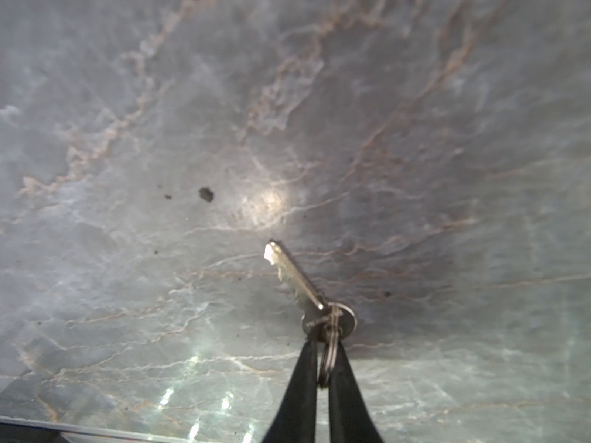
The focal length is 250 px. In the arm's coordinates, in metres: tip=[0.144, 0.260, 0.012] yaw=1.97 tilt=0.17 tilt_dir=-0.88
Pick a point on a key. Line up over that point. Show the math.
Key: at (295, 281)
Spot straight below the gripper: (320, 347)
Error right in the image ≈ -0.008 m
Error up in the image ≈ 0.032 m
Image right, in the arm's axes = (cos(yaw), sin(yaw)) = (cos(1.97), sin(1.97)) = (-0.389, 0.921)
Image up, in the arm's axes = (-sin(yaw), cos(yaw)) = (-0.921, -0.389)
Move = error right * image right + error up * image up = -0.008 * (-0.389, 0.921) + 0.032 * (-0.921, -0.389) = (-0.026, -0.020) m
Target = tip + move = (0.144, 0.260) + (-0.026, -0.020) = (0.118, 0.240) m
Length of the move = sqrt((-0.026)^2 + (-0.020)^2) = 0.033 m
Lined up already (within 0.02 m)? 0.033 >= 0.02, so no
